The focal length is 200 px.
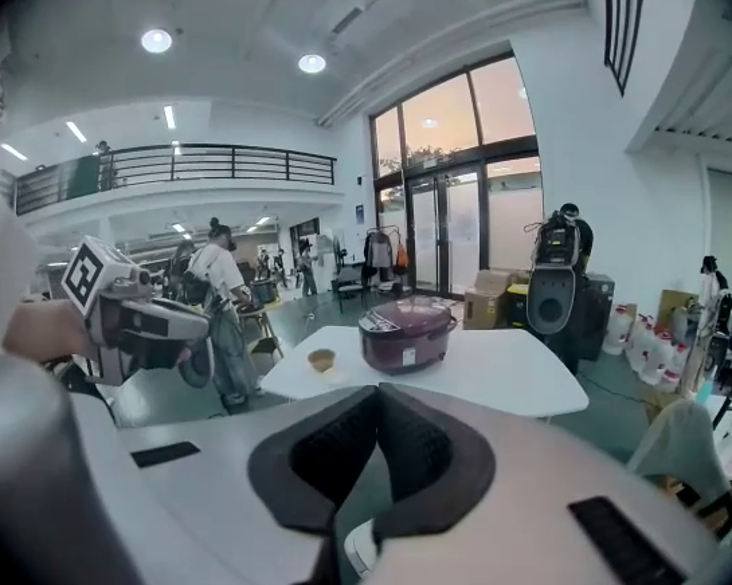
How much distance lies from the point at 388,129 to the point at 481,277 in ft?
11.97

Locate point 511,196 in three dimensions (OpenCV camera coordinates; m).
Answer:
(2.120, -1.406, 2.407)

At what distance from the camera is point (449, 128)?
274.3 centimetres

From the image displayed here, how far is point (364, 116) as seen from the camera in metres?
3.72

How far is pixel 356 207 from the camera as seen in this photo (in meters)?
4.42

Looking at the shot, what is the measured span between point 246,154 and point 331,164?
2.03m

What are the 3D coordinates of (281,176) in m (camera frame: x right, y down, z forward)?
(-1.901, -2.548, 3.987)

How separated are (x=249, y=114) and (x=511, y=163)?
5155 millimetres

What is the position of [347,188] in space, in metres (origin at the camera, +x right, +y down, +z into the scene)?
(-0.468, -2.470, 4.519)

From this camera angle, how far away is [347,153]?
167.72 inches

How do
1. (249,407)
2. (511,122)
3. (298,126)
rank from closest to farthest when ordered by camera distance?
(249,407), (511,122), (298,126)

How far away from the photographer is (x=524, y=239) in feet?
7.90

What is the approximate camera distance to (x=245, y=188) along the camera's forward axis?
11.292 feet

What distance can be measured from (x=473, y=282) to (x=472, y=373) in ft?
9.59

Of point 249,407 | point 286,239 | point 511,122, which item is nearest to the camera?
point 249,407

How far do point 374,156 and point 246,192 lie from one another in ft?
9.28

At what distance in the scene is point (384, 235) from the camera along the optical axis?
402.7 centimetres

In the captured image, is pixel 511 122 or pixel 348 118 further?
pixel 348 118

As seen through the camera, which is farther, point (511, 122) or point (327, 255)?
point (327, 255)

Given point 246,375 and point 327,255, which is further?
point 327,255

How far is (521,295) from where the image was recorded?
2152 mm

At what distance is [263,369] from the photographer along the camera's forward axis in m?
2.04

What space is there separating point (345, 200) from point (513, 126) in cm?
371.9
